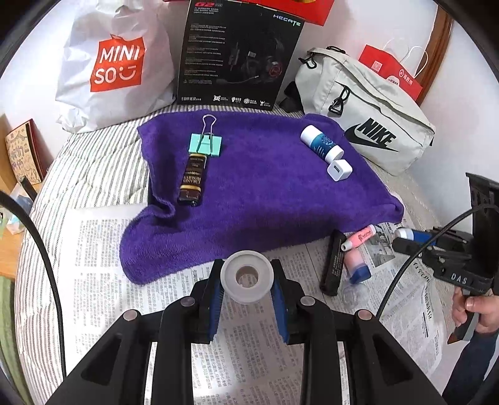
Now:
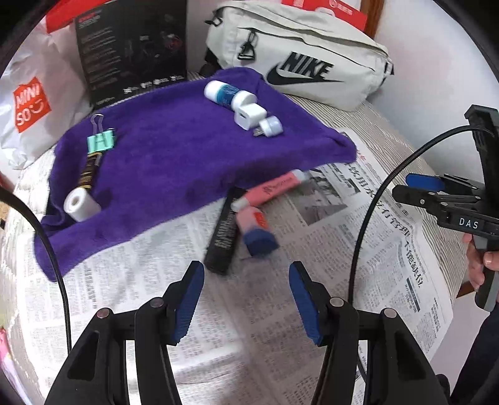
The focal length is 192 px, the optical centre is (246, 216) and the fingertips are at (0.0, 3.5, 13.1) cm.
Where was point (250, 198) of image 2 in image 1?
[352, 242]
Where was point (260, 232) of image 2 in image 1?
[365, 268]
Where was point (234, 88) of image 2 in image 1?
[330, 141]
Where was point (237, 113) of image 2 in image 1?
[331, 165]
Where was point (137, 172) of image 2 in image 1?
[250, 190]
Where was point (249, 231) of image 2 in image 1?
[358, 266]
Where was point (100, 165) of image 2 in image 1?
[206, 169]
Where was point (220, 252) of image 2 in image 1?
[334, 279]
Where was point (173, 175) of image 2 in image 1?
[285, 204]
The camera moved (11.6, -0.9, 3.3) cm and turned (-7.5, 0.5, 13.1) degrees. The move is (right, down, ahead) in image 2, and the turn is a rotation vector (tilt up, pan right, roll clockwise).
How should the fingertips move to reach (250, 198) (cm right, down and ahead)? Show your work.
Same point in image 1: (352, 242)
Lens distortion: too large to triangulate
Depth ≈ 16.1 cm
Right of the camera = (x - centre x) * depth / focal length = (250 - 246) * 16.1 / 192 = 0.3 cm
Down from the camera = (y - centre y) * depth / focal length = (198 - 216) * 16.1 / 192 = -1.5 cm
From the fingertips = (right, down, depth) - fingertips = (0.3, -1.5, 16.1) - (0.0, 3.5, 13.1) = (0.3, -5.0, 3.0) cm
Would the fingertips close on that exact spot? no
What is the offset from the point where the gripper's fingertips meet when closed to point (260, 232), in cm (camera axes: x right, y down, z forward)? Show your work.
Same point in image 1: (365, 268)
Lens distortion: too large to triangulate
Depth ≈ 13.7 cm
Right of the camera = (x - centre x) * depth / focal length = (260 - 246) * 13.7 / 192 = 1.0 cm
Down from the camera = (y - centre y) * depth / focal length = (232 - 216) * 13.7 / 192 = 1.1 cm
From the fingertips = (right, down, depth) - fingertips = (1.0, 1.1, 13.7) - (0.0, 3.5, 13.1) = (1.0, -2.4, 0.6) cm
Would the fingertips close on that exact spot? no
